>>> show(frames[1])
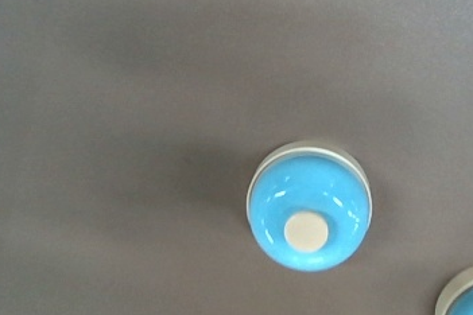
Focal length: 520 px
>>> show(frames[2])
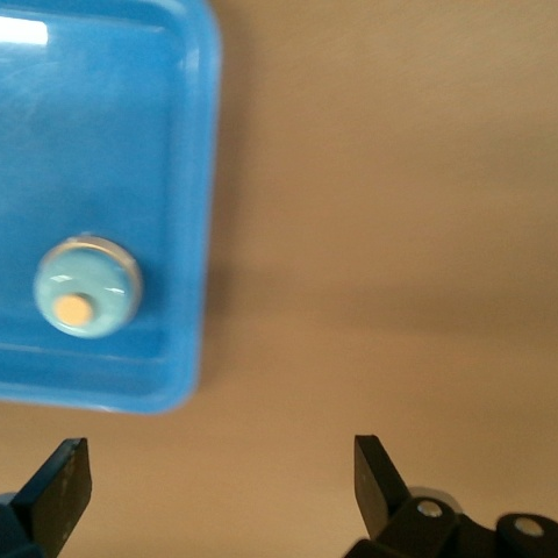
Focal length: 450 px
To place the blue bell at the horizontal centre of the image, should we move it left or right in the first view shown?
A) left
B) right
A
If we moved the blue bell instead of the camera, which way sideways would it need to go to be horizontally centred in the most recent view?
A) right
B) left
A
